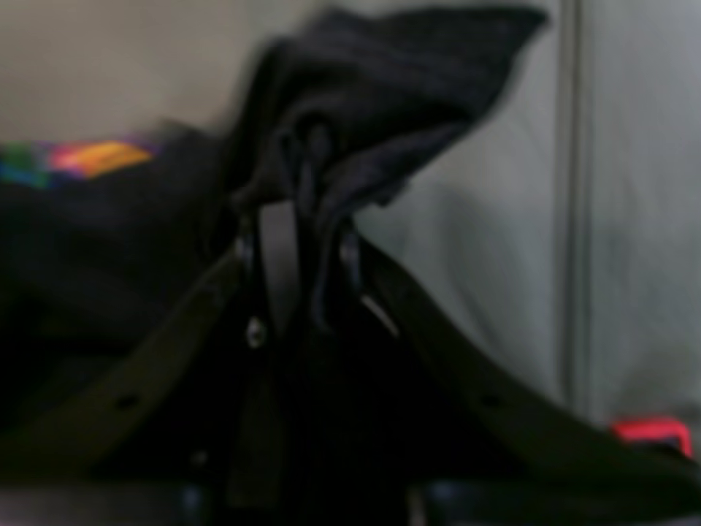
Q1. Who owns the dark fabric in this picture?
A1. The photo gives no sign of who owns it, so I can't tell.

Q2. Find the depth of the point seen at column 70, row 158. Measure in cm. Format: JSON
A2. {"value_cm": 18.6}

Q3. I'd like the distance from the camera to point column 626, row 306. Measure in cm. Format: JSON
A3. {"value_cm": 18.8}

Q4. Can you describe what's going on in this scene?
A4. A blurry close-up shows dark, crumpled cloth bunched up at a dark gripper, with more dark material and a patch of bright colours off to the left. Behind it is a pale grey surface with a vertical line or seam on the right, and a small red-edged shape sits near the lower right corner.

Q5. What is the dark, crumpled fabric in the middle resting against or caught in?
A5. It is bunched up between the dark jaws of the gripper.

